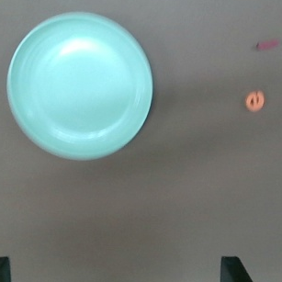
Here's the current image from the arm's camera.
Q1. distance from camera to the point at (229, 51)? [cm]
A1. 49.6 cm

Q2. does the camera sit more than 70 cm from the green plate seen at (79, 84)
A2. no

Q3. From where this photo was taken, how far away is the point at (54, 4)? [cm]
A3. 47.4 cm

